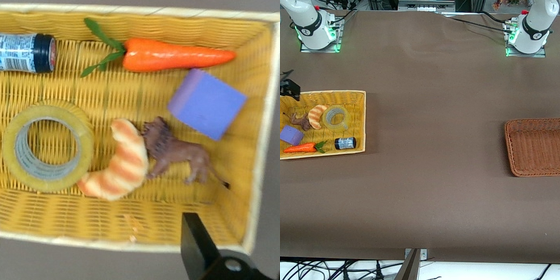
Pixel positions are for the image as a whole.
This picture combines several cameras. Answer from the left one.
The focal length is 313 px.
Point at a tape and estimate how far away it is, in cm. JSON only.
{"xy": [14, 152], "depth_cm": 38.1}
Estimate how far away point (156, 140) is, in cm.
39.8
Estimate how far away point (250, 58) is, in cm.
38.1
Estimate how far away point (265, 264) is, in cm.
45.3
